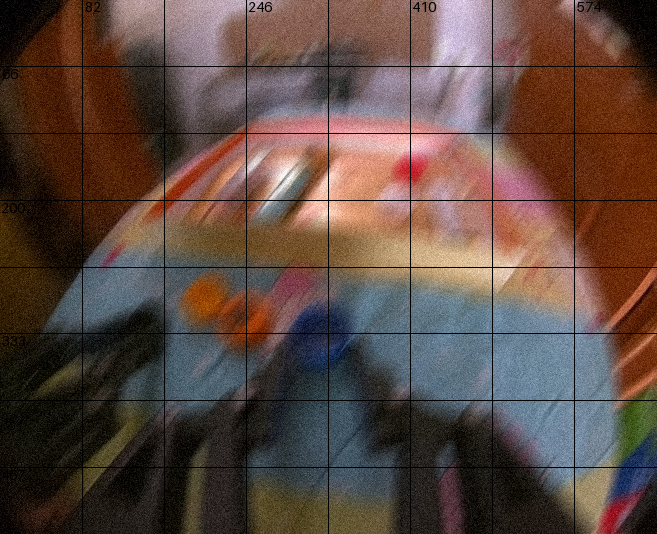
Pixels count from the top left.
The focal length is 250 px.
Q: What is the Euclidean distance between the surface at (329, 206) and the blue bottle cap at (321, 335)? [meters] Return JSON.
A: {"answer_m": 0.12}
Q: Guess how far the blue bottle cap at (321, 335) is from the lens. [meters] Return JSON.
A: {"answer_m": 0.13}
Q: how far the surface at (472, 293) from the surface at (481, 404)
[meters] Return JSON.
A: {"answer_m": 0.07}
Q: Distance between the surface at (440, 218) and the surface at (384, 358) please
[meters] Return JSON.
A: {"answer_m": 0.12}
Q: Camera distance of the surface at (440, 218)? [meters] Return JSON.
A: {"answer_m": 0.18}
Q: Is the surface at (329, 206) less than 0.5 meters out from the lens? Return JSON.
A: {"answer": true}
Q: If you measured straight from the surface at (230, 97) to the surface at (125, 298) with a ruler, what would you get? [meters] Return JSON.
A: {"answer_m": 1.92}
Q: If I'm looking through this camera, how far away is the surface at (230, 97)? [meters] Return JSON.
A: {"answer_m": 1.41}
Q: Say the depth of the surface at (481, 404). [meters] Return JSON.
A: {"answer_m": 0.10}
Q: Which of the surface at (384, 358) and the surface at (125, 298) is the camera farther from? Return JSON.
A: {"answer": "surface at (125, 298)"}
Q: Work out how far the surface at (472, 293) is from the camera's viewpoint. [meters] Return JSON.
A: {"answer_m": 0.15}
